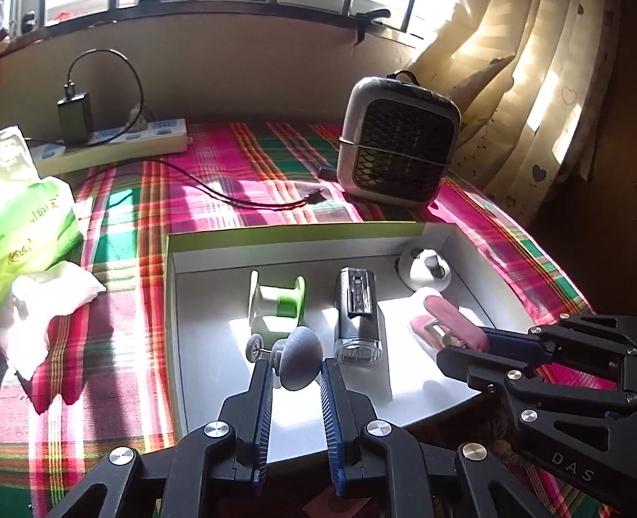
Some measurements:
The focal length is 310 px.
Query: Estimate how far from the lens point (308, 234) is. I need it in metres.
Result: 0.22 metres
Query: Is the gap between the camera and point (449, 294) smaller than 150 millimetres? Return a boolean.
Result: false
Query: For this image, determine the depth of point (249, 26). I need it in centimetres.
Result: 42 centimetres
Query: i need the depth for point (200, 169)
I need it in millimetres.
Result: 321 millimetres
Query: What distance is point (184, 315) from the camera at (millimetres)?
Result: 179 millimetres
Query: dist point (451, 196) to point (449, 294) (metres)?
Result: 0.22 metres
